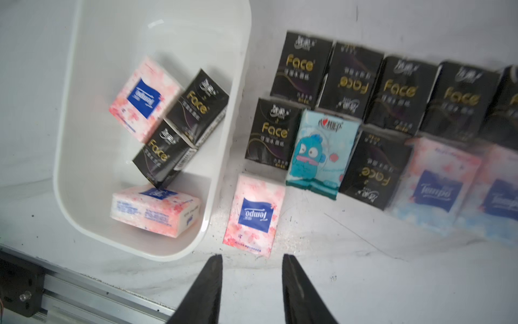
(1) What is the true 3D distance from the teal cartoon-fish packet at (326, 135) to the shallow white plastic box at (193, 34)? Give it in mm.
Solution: ~150 millimeters
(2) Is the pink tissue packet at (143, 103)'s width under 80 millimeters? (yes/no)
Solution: Yes
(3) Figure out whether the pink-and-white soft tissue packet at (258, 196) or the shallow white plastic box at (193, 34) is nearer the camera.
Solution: The pink-and-white soft tissue packet, by the look of it.
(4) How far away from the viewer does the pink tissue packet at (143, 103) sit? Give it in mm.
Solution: It's roughly 165 millimeters from the lens.
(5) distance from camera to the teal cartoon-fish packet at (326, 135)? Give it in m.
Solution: About 0.136 meters from the camera.
